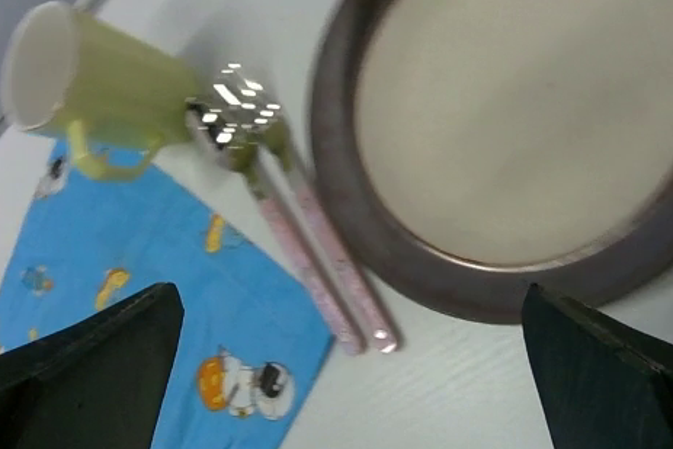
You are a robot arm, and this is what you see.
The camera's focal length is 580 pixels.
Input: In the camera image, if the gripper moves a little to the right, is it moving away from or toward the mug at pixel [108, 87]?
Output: away from
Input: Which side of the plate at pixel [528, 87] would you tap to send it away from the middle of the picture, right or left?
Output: left
